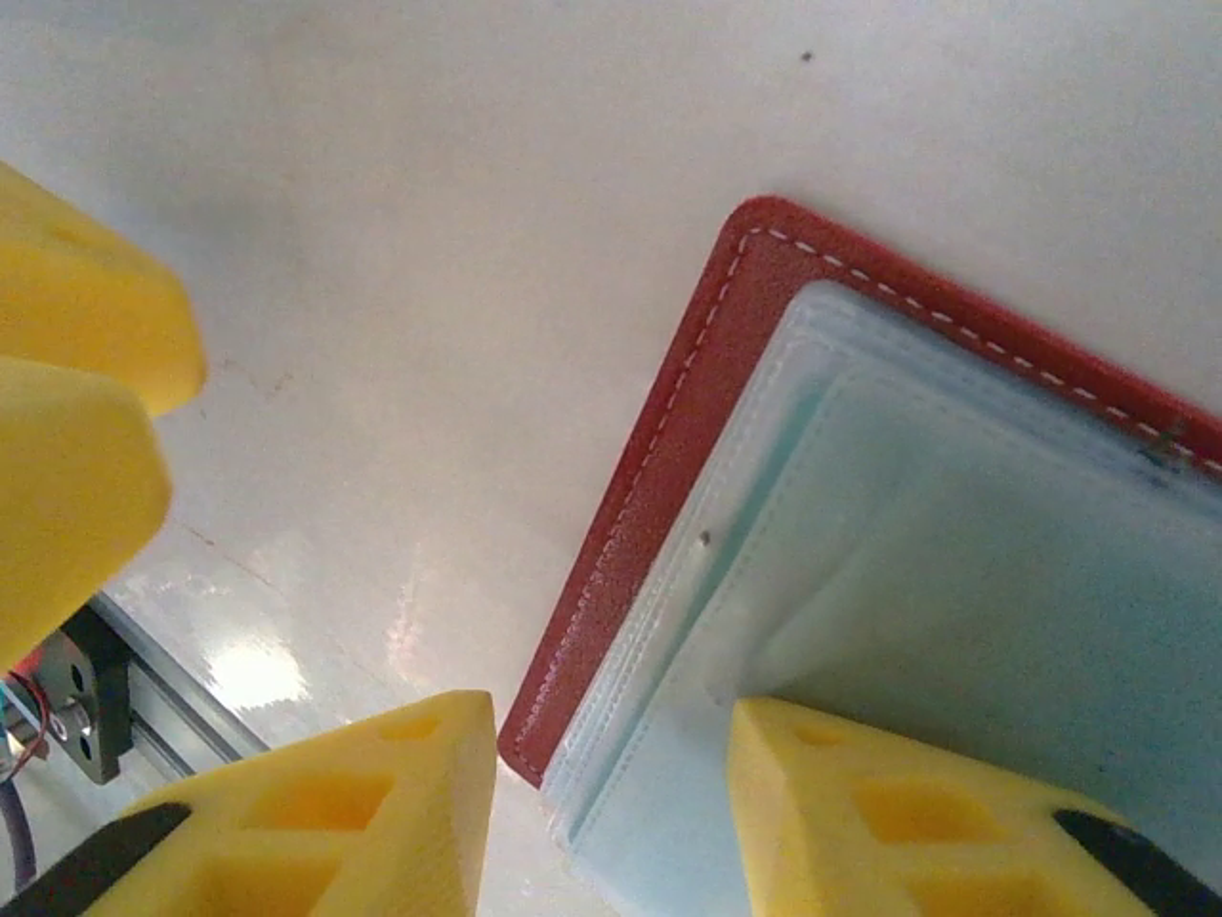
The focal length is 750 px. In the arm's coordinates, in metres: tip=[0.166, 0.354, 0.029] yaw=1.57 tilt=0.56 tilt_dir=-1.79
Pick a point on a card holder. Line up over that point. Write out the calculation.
Card holder: pixel (631, 514)
Going straight down, the gripper lands at: (643, 699)
Offset right in the image ~ -0.008 m
Offset up in the image ~ 0.021 m
Image right, in the arm's axes = (cos(yaw), sin(yaw)) = (cos(1.57), sin(1.57)) = (0.001, 1.000)
Image up, in the arm's axes = (-sin(yaw), cos(yaw)) = (-1.000, 0.001)
Move = offset right * image right + offset up * image up = -0.008 * (0.001, 1.000) + 0.021 * (-1.000, 0.001) = (-0.021, -0.008) m
New position = tip + move = (0.166, 0.354) + (-0.021, -0.008) = (0.145, 0.346) m
Distance to move = sqrt((-0.021)**2 + (-0.008)**2) = 0.022 m
Lined up before the move (within 0.02 m)? 0.022 >= 0.02, so no
